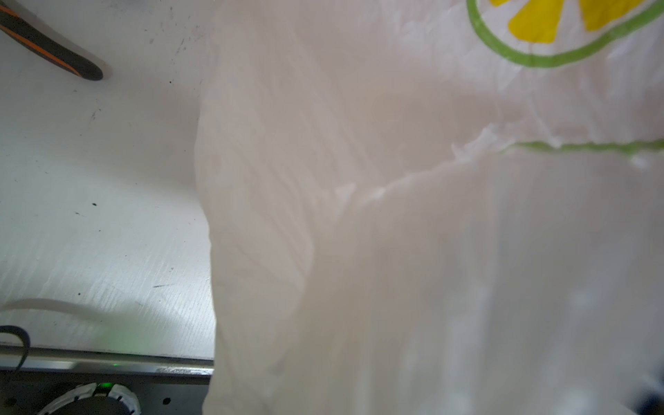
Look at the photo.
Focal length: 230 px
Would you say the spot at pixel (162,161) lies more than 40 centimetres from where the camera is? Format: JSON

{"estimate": false}

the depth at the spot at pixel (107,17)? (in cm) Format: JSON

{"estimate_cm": 19}

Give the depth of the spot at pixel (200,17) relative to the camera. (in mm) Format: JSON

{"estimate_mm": 227}

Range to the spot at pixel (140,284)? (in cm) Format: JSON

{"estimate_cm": 21}

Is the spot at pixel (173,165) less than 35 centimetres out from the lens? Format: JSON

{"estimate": true}

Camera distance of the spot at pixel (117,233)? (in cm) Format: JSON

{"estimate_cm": 20}

